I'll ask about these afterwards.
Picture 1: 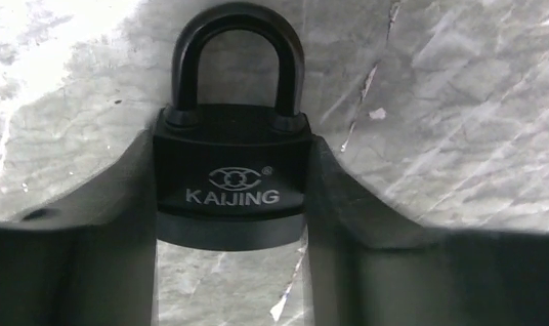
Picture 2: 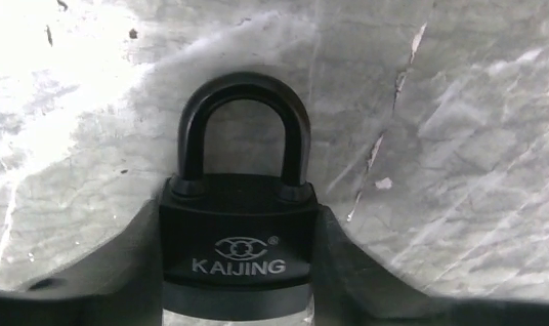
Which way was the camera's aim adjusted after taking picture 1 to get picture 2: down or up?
up
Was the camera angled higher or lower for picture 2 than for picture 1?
higher
